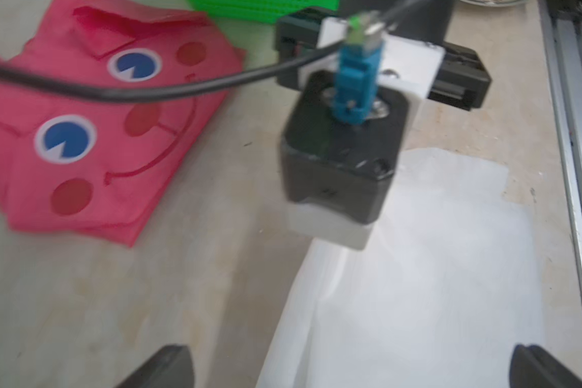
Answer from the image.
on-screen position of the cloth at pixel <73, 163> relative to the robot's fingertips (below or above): above
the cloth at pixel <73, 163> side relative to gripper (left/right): left
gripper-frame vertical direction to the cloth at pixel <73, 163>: down
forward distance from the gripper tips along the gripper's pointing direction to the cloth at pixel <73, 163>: 21.6 centimeters
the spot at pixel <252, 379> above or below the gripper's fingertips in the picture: below
